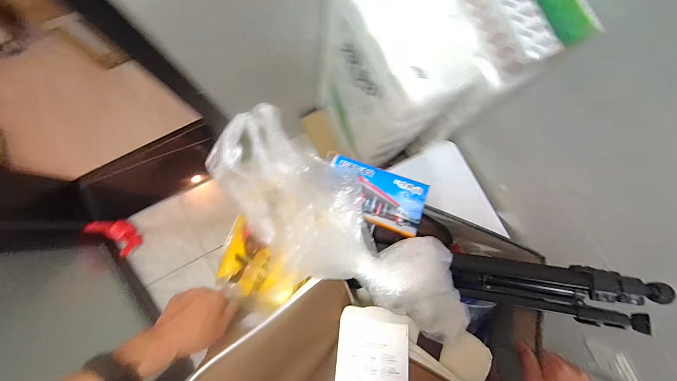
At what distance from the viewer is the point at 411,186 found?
466 mm

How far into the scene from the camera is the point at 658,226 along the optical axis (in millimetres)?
560

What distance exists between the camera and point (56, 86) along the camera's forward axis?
1.312 metres

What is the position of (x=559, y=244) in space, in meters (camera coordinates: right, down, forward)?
(0.633, 0.154, 0.833)

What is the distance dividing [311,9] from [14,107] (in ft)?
4.883

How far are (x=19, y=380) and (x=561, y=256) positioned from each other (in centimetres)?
166.7

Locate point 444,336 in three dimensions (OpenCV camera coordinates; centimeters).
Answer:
(15.5, 21.4, 42.6)

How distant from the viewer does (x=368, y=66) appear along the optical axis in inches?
23.88

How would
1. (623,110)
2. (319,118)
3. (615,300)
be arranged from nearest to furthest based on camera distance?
(615,300) < (623,110) < (319,118)

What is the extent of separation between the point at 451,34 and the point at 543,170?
532 mm

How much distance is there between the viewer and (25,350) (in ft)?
3.052

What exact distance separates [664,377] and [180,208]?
168.1 cm

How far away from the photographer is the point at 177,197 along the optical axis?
135.0 centimetres

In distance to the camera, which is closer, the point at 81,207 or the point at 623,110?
the point at 623,110

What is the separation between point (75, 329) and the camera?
3.420 ft

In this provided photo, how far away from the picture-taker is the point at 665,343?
26.03 inches

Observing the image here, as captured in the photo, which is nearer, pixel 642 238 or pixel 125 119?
pixel 642 238

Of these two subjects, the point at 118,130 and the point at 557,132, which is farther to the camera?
the point at 118,130

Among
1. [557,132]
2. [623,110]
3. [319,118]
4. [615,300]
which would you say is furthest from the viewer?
[319,118]

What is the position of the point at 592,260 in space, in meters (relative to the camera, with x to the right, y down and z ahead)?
(0.651, 0.178, 0.745)

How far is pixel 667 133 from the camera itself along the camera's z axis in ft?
1.584

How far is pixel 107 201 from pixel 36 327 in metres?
0.479

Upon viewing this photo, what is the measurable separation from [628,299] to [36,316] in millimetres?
1549
